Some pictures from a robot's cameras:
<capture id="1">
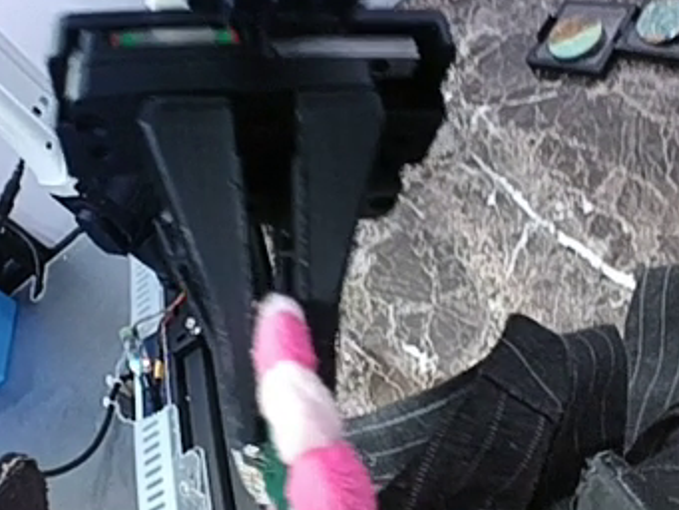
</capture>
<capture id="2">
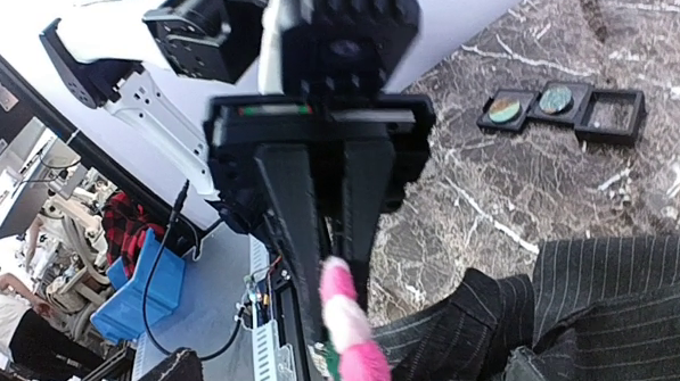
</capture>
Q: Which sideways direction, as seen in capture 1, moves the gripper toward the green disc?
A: Right.
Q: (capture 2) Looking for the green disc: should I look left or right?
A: Right.
